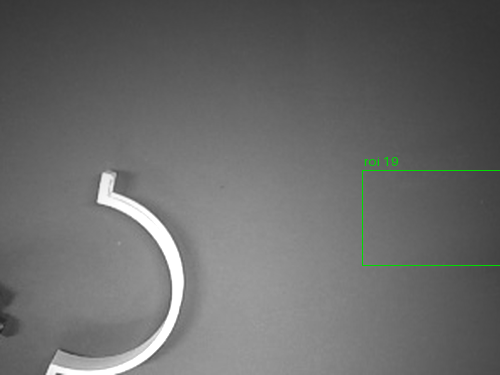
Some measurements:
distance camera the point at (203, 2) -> 531 millimeters
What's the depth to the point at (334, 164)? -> 551 millimeters
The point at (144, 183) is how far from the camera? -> 549 millimeters
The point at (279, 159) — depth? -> 549 millimeters
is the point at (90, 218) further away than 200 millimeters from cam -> yep
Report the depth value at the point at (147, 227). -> 536 millimeters
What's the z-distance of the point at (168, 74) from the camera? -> 538 millimeters
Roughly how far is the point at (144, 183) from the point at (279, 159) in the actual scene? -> 115 millimeters
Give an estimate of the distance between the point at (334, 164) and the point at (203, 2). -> 170 millimeters
